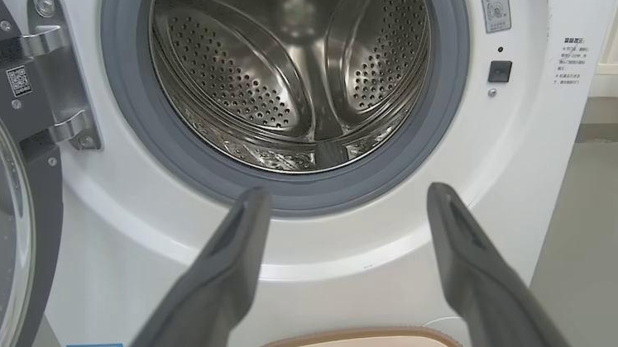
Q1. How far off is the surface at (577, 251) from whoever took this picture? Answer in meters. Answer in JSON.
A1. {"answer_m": 0.818}

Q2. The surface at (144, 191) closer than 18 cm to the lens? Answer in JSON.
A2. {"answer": false}

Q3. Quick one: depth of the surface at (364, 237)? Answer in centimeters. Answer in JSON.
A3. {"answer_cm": 47.9}

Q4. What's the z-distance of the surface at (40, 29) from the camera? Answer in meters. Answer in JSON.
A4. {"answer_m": 0.355}

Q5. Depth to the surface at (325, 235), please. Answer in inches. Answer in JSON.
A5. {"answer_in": 18.8}

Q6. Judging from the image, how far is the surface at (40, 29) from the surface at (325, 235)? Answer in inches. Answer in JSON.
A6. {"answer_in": 13.2}

